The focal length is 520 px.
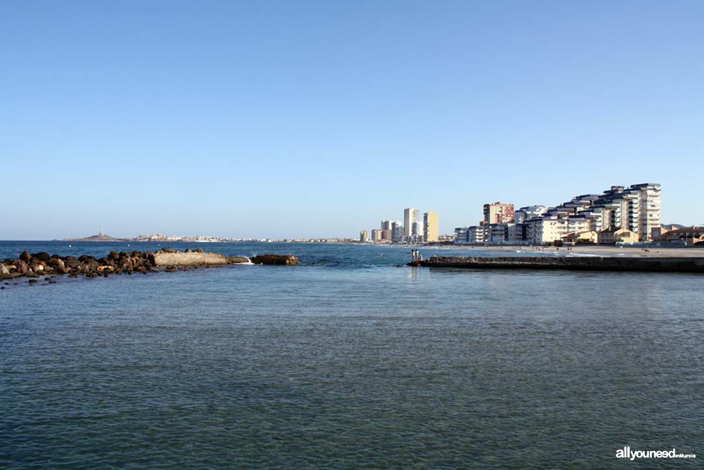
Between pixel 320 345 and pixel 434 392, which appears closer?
pixel 434 392

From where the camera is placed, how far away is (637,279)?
46.2 m

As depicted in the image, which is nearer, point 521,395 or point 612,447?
point 612,447

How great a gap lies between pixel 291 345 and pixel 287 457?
26.6 feet

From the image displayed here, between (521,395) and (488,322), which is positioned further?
(488,322)

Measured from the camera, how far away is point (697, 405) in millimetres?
10148

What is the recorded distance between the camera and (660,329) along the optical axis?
18875 mm

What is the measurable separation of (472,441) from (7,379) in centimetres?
1065

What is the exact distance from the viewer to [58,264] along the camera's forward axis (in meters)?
55.5

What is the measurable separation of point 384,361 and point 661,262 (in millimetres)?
57459

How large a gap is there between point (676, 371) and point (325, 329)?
1094cm

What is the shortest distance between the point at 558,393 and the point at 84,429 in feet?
30.2

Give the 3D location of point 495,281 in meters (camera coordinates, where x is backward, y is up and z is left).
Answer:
(-44.97, -3.98, -12.39)

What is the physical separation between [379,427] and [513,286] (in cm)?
3255

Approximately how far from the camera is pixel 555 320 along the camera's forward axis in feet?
69.8

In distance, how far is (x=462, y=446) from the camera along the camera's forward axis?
832cm

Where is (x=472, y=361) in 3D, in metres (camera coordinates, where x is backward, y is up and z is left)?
(-13.77, -3.36, -3.19)

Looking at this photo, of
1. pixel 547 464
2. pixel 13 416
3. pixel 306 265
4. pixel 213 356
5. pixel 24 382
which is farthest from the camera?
pixel 306 265

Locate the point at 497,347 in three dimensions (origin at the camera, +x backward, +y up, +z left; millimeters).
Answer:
(-15602, -3378, -4356)

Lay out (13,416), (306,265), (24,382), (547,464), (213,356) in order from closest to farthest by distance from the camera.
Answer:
(547,464) → (13,416) → (24,382) → (213,356) → (306,265)

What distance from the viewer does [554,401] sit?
411 inches

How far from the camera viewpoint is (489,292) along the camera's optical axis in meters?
34.2

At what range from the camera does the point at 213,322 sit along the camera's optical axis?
20875mm
